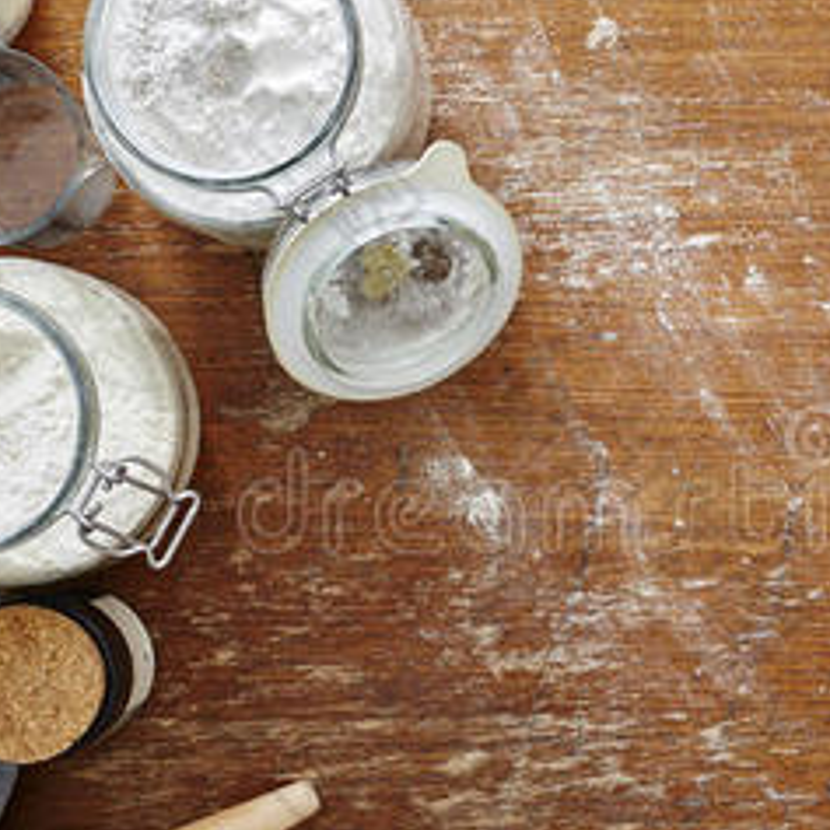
In reality, the metal clasp on jar near (166, 516) is 4 cm wide.
The cork stopper near (26, 684) lies at roughly 67 cm from the camera.
The z-distance from the camera to the metal clasp on jar near (166, 516) is 66 cm.
